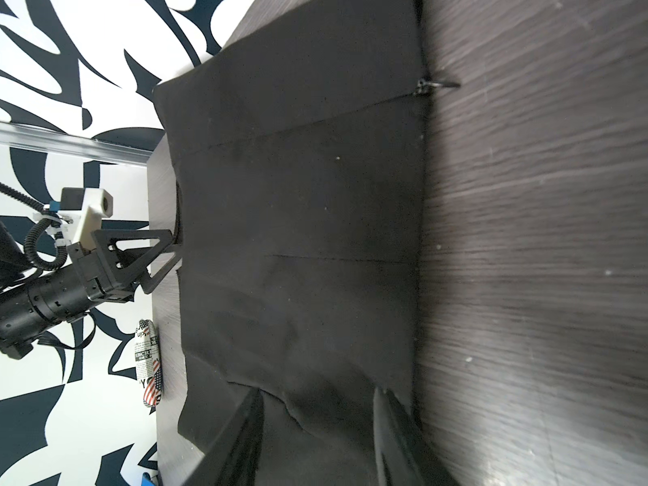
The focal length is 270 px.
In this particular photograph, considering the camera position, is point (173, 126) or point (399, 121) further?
point (173, 126)

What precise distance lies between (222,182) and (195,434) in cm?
29.2

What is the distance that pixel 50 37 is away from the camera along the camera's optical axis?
33.3 centimetres

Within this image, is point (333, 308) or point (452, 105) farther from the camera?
point (333, 308)

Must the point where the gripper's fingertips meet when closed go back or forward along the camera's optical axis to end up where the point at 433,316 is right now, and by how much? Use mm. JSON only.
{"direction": "forward", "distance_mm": 34}

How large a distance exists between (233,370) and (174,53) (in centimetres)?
38.7

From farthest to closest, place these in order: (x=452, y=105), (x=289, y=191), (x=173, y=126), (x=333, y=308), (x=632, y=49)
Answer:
(x=173, y=126) → (x=289, y=191) → (x=333, y=308) → (x=452, y=105) → (x=632, y=49)

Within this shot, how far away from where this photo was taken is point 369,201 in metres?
0.141

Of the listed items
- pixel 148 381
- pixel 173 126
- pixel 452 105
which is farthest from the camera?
pixel 148 381

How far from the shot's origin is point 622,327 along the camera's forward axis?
3.32 inches

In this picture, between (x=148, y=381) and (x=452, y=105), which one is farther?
(x=148, y=381)

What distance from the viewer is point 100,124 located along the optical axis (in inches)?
20.95

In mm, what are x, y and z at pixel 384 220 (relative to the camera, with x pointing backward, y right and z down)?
(-137, 30, -10)

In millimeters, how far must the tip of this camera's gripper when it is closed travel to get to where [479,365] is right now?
70

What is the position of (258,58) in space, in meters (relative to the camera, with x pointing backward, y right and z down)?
(-0.200, -0.048, -0.127)

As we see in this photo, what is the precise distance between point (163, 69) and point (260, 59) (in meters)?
0.293

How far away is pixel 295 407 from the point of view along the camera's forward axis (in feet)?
0.557

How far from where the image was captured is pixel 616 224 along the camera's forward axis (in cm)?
8.5

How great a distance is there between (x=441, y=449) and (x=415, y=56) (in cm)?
17.0

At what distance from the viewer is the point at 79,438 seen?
572 millimetres

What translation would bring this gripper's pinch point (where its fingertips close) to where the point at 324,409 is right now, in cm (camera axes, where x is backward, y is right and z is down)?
(-6.3, 0.3, 3.9)

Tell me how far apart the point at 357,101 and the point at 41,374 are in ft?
2.569

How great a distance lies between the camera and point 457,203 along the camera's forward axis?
4.70 inches

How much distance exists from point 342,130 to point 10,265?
0.396 metres

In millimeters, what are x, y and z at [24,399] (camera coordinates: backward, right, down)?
(-523, -592, 290)

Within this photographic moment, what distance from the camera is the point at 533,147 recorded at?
100mm

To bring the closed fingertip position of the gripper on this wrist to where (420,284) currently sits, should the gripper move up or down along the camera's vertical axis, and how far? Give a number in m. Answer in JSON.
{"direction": "up", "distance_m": 0.032}
